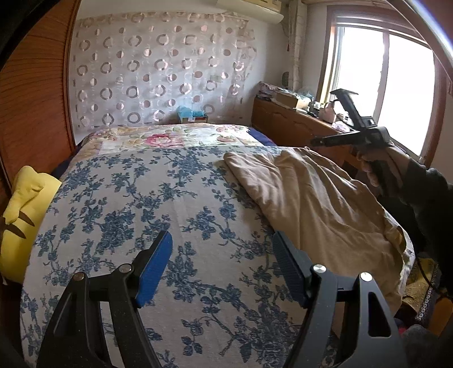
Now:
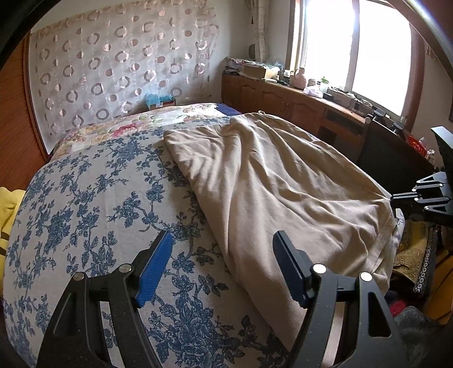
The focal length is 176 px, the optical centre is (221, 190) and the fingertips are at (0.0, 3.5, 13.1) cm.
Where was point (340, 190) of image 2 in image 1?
[371, 225]
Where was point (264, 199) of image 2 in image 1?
[321, 228]
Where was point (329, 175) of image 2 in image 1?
[363, 211]
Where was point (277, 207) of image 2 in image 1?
[330, 235]
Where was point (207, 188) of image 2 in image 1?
[281, 214]
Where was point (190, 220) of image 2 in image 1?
[263, 239]
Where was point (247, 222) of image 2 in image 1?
[313, 245]
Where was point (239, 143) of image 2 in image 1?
[295, 176]
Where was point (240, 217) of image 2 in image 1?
[308, 241]
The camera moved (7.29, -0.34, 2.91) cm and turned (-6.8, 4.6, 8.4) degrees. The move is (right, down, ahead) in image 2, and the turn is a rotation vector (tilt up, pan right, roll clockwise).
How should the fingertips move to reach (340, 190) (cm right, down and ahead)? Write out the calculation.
In image 1: (371, 225)
Lens distortion: too large to triangulate
Depth by eye ≈ 21.7 cm
Right of the camera ≈ 17.6 cm
Down from the camera ≈ -0.1 cm
Offset = (right, down, depth) - fingertips = (17.6, -0.1, 21.7) - (0.0, 3.5, 13.1) = (17.6, -3.6, 8.6) cm
Is that point where the fingertips would close? no
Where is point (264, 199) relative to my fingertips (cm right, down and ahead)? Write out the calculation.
In image 1: (321, 228)
Lens distortion: too large to triangulate
Depth by eye ≈ 18.4 cm
Right of the camera = (x - centre x) × depth / focal length = (264 - 221) × 18.4 / 176 = 4.5 cm
Down from the camera = (y - centre y) × depth / focal length = (199 - 190) × 18.4 / 176 = 0.9 cm
Offset = (right, down, depth) - fingertips = (4.5, 0.9, 18.4) - (0.0, 3.5, 13.1) = (4.5, -2.6, 5.3) cm
Is that point where the fingertips would close? no
